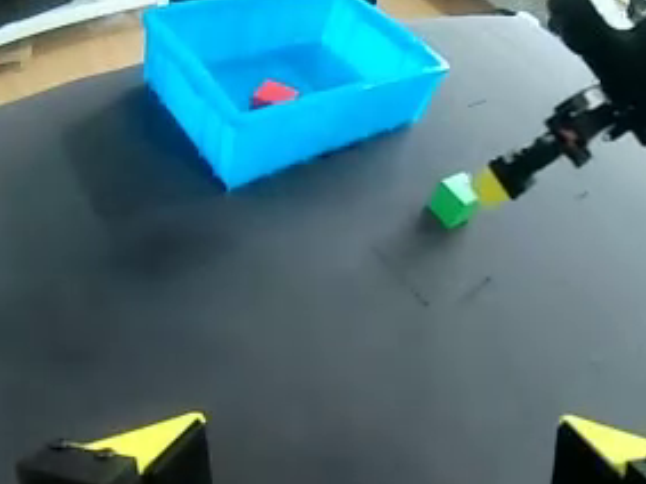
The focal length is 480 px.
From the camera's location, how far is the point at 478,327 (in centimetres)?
32.5

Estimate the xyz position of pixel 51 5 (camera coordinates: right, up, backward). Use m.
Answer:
(-1.033, 0.863, -1.420)

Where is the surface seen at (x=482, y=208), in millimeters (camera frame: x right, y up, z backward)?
(140, 29, -405)

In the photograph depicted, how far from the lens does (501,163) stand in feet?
0.904

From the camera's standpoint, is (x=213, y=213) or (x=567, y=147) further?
(x=213, y=213)

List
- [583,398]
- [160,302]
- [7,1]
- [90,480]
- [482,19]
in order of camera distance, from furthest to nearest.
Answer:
[7,1]
[482,19]
[583,398]
[160,302]
[90,480]

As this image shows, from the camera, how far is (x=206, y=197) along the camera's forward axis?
0.339 m

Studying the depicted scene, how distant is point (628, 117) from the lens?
228 millimetres

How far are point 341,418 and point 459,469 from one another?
3.10 inches

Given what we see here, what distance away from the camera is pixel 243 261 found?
0.314 meters

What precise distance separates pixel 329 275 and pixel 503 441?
0.524ft

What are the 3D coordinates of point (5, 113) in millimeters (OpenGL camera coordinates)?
(-282, 112, -345)

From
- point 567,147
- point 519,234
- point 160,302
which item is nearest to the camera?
point 567,147

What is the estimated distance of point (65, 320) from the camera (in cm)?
25.7

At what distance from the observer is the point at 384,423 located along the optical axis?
266mm

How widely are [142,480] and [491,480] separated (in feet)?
0.793

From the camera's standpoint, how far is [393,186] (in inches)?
15.50

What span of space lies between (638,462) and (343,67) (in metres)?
0.474

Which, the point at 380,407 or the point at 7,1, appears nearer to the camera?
the point at 380,407

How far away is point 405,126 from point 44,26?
162.0 cm

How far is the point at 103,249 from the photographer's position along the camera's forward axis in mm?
293

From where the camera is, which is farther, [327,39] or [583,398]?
[327,39]

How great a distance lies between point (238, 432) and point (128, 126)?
258mm
